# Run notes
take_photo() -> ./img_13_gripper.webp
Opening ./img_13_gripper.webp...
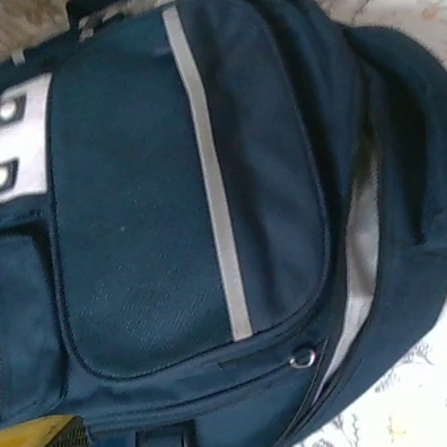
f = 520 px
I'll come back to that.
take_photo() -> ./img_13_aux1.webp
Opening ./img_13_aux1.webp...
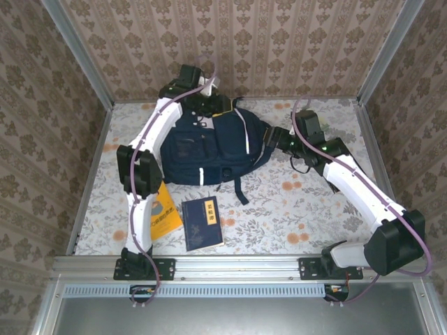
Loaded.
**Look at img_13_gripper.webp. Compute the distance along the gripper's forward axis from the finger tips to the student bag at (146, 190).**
about 22.0 cm

